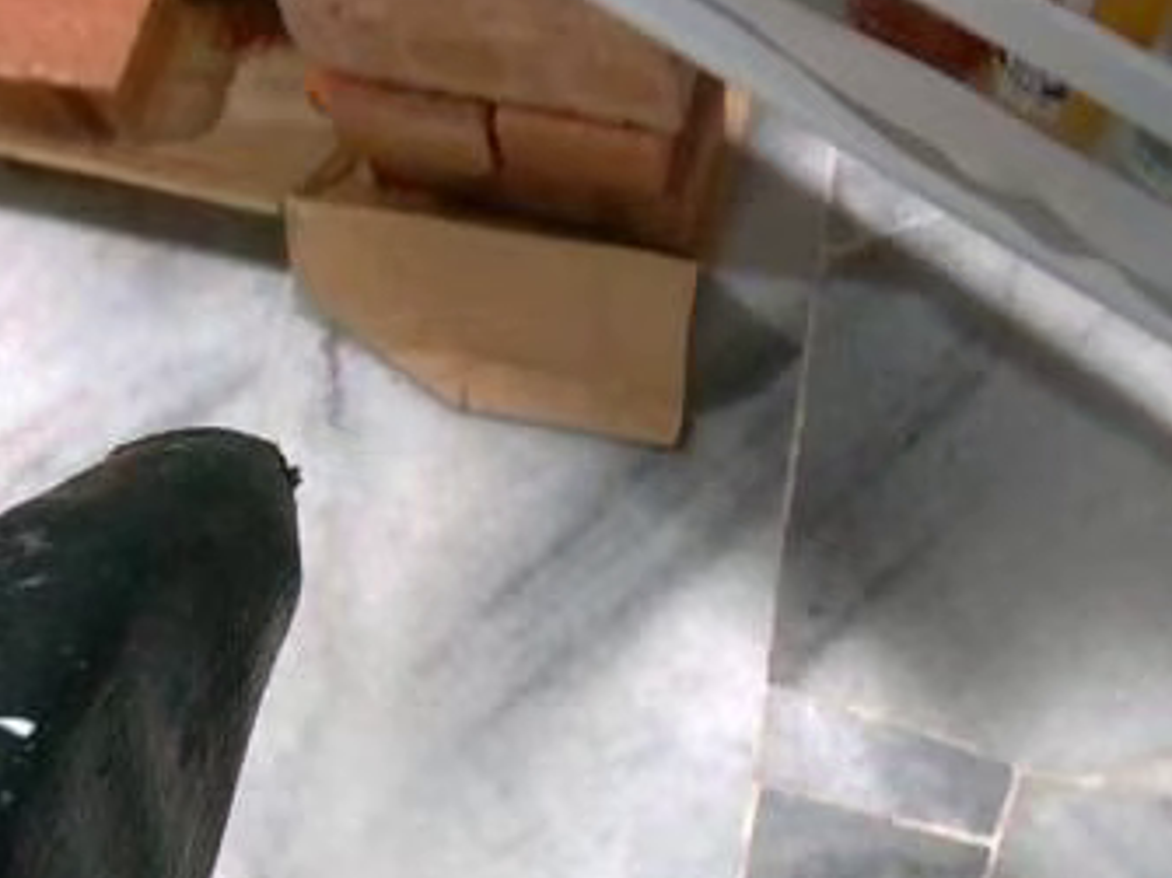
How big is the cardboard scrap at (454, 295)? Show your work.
True size ≈ 24.0 cm
Endpoints: (287, 244), (695, 370)
Size in pixels = √((695 − 287)² + (370 − 244)²) = 427 px
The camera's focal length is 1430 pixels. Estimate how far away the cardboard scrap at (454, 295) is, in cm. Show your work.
Distance from the camera = focal length × true size ÷ size in pixels = 1430 × 24.0 ÷ 427 = 80.4 cm
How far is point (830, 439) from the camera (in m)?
0.796
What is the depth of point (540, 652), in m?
0.769
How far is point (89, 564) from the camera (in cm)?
7.3
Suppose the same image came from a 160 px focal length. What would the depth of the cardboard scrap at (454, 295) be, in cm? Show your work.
Distance from the camera = focal length × true size ÷ size in pixels = 160 × 24.0 ÷ 427 = 9.0 cm
